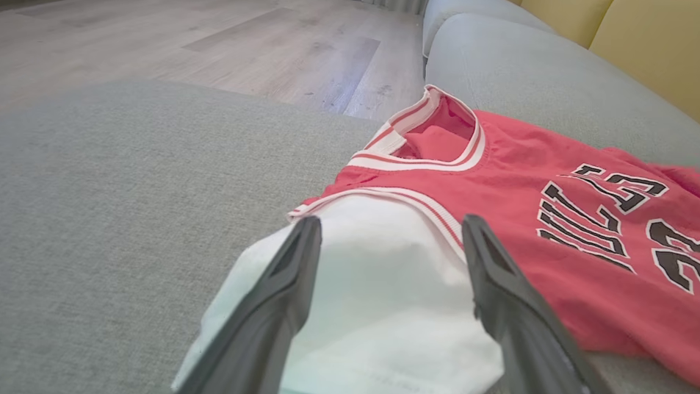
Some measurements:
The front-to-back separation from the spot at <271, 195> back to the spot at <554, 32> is one hundred twenty-seven centimetres.
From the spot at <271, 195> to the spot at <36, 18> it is one hundred ninety-three centimetres.
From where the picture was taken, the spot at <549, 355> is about six centimetres away.
